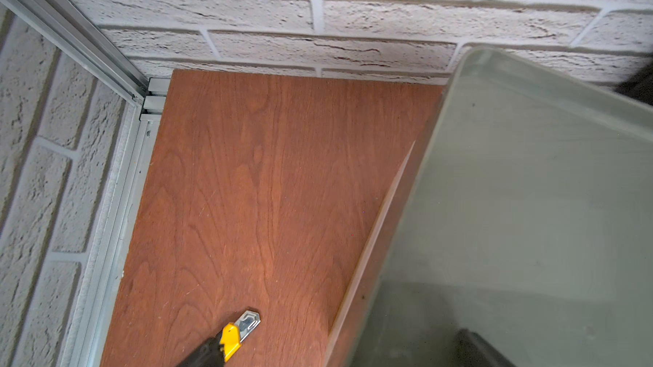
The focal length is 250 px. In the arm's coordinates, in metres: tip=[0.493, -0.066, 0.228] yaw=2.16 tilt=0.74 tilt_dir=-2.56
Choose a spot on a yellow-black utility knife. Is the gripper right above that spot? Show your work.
Yellow-black utility knife: pixel (239, 334)
Spot straight below the gripper: (343, 342)
Error right in the picture ≈ -0.122 m
Error up in the picture ≈ -0.036 m (as if seen from straight overhead; perspective puts the point's pixel above the landing spot)
Picture right, in the arm's axes = (cos(yaw), sin(yaw)) = (cos(2.16), sin(2.16)) = (-0.556, 0.831)
Picture up, in the arm's axes = (-sin(yaw), cos(yaw)) = (-0.831, -0.556)
Move = error right * picture right + error up * picture up = -0.122 * (-0.556, 0.831) + (-0.036) * (-0.831, -0.556) = (0.098, -0.081) m
Goal = tip + move = (0.493, -0.066) + (0.098, -0.081) = (0.591, -0.147) m
Distance to move = sqrt(0.098^2 + (-0.081)^2) = 0.127 m
Lined up (within 0.02 m)? 0.127 >= 0.02, so no
